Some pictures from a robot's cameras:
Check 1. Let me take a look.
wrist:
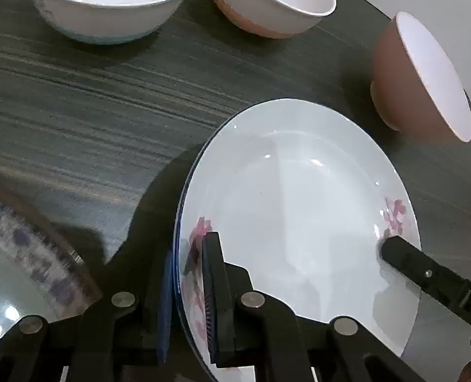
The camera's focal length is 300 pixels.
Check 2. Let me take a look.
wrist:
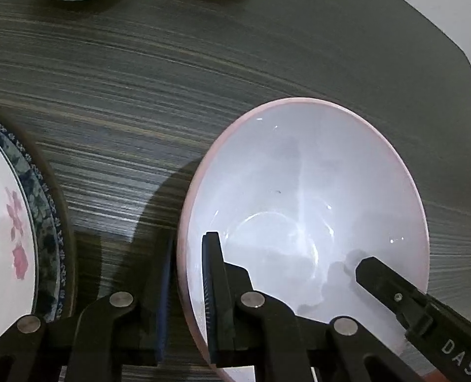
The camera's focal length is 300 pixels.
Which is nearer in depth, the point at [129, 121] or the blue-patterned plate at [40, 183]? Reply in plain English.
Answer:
The blue-patterned plate at [40, 183] is the nearer one.
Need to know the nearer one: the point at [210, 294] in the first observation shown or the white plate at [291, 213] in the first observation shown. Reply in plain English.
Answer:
Should be the point at [210, 294] in the first observation shown.
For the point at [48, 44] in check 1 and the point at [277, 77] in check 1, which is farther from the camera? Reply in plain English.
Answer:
The point at [277, 77] in check 1, I'd say.
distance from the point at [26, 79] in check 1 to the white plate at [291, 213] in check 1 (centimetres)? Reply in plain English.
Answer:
~19.2 cm
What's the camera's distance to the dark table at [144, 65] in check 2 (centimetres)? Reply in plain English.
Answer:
It's 19.2 cm away.
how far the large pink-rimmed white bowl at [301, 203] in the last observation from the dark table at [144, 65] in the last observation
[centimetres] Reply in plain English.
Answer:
approx 14.0 cm
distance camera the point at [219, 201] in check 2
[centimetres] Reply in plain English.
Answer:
It's 15.9 cm away.
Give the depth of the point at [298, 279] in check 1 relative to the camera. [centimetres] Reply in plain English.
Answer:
Close to 17.8 cm.
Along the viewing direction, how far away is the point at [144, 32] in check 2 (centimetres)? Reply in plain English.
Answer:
It's roughly 19.8 cm from the lens.
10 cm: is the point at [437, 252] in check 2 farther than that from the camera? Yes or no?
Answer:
yes
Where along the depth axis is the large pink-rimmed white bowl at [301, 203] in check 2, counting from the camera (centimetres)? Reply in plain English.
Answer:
About 18.8 cm from the camera.
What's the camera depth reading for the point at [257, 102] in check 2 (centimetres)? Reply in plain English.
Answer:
I'd say 21.9 cm.
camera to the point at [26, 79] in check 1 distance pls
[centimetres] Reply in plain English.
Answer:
That's 15.6 cm.
